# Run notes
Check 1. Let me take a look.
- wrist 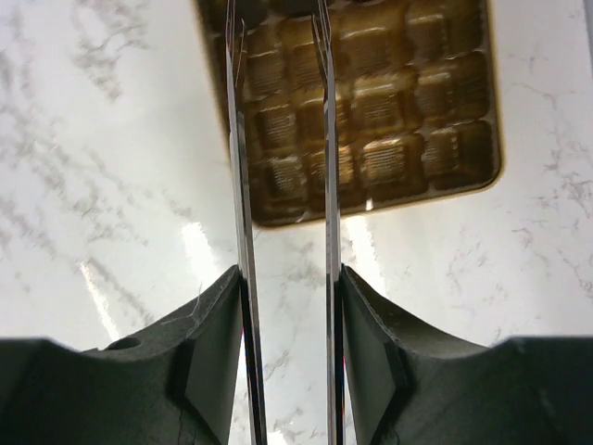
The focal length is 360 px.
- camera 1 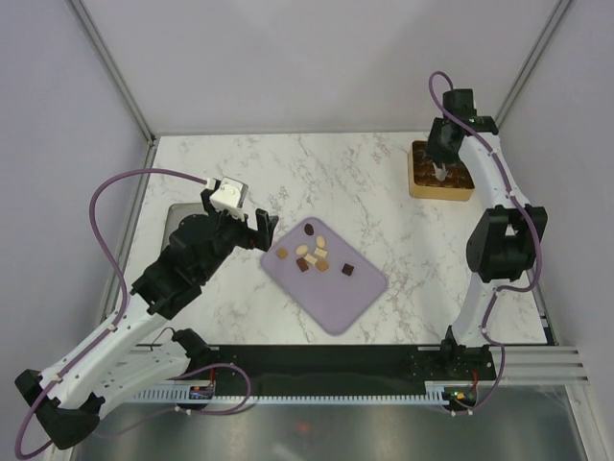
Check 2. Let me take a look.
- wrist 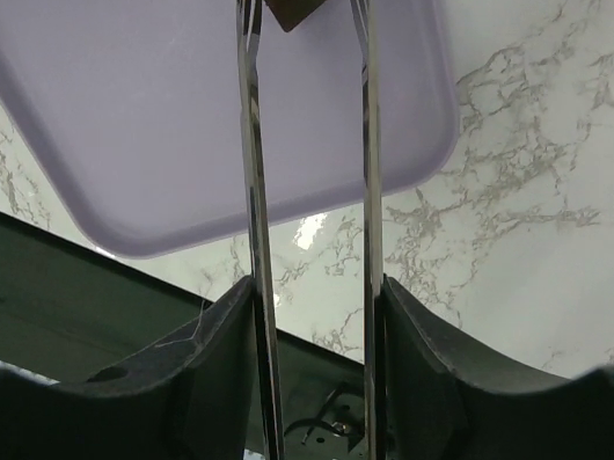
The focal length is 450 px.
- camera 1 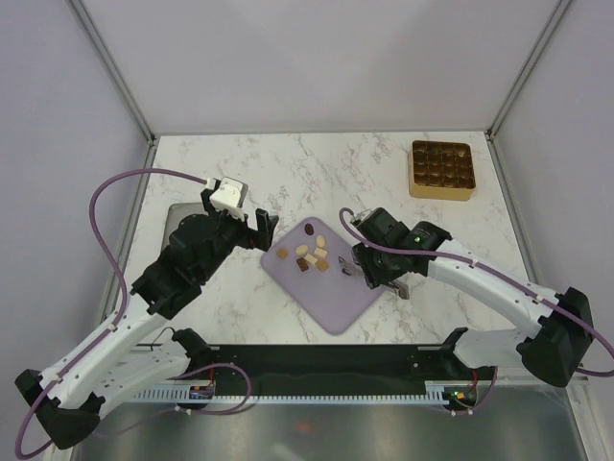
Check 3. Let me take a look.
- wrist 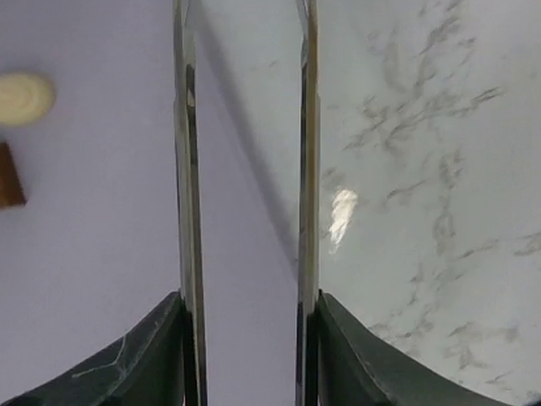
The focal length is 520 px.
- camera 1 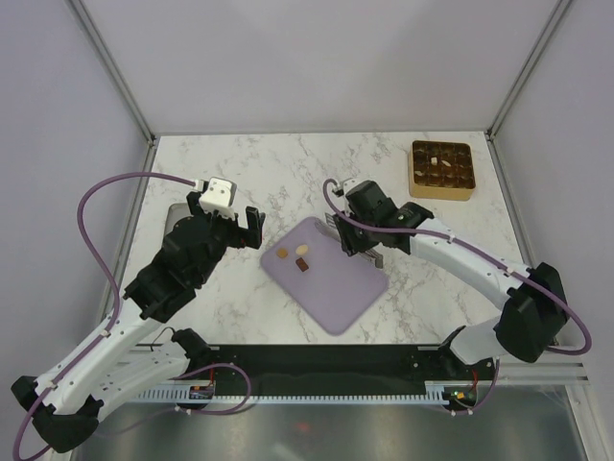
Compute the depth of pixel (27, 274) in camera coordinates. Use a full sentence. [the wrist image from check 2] The range from the camera to pixel (27, 274) is 0.298 m.
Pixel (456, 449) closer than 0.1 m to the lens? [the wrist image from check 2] Yes.
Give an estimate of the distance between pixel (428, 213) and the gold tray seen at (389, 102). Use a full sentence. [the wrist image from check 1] Going straight from pixel (428, 213) to the gold tray seen at (389, 102) covers 0.099 m.
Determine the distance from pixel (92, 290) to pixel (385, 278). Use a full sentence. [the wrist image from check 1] The distance of pixel (92, 290) from pixel (385, 278) is about 0.269 m.
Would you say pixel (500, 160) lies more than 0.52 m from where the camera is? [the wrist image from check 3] No.
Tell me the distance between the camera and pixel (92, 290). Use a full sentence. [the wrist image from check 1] The distance between the lens and pixel (92, 290) is 0.334 m.
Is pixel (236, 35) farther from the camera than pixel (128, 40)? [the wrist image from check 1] No.
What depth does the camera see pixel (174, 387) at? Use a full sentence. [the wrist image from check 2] From where the picture was taken, pixel (174, 387) is about 0.066 m away.
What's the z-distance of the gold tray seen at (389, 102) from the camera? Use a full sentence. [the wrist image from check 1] The camera depth at the gold tray seen at (389, 102) is 0.267 m.
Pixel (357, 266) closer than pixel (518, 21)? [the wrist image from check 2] No.
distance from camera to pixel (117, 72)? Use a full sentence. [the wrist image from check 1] The distance from the camera to pixel (117, 72) is 0.291 m.
